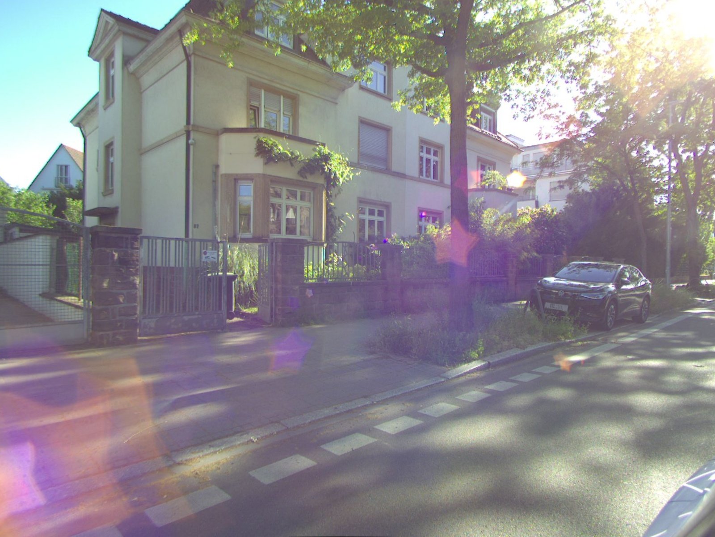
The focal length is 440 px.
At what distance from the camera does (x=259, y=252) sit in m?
10.1

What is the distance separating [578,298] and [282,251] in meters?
7.12

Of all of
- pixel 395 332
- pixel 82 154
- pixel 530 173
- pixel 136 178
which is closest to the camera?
pixel 395 332

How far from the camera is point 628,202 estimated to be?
28.7 m

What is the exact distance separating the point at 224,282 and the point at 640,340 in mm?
8468

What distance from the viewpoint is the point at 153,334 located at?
7545 millimetres

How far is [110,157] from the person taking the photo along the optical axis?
16873 mm

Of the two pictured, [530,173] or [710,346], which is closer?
[710,346]

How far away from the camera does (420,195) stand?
20723mm

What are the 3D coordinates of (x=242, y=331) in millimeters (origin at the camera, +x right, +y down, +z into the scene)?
(-2164, 1131, 8243)

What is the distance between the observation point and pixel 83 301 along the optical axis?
7.74 metres

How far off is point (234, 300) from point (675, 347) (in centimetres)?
919

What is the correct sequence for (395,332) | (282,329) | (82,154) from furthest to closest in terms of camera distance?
(82,154) > (282,329) > (395,332)

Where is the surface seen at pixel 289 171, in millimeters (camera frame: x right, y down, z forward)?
(-2151, -2931, 13879)

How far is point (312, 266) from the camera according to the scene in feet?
47.4

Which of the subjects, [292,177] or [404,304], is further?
[292,177]

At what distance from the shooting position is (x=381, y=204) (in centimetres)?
1902

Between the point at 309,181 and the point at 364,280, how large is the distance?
16.5ft

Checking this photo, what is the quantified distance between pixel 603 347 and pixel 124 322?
8.53 meters

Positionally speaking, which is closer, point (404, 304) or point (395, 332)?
point (395, 332)

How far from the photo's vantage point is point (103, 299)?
675cm

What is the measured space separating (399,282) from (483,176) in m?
14.2

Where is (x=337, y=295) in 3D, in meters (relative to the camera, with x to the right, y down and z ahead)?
(-0.47, 0.60, 10.25)
